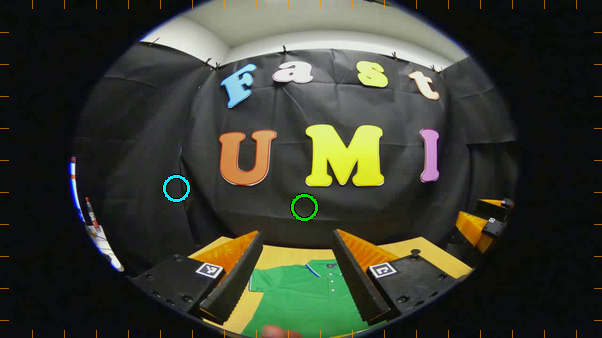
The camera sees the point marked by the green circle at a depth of 0.619 metres.
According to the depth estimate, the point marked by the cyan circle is 0.596 metres from the camera.
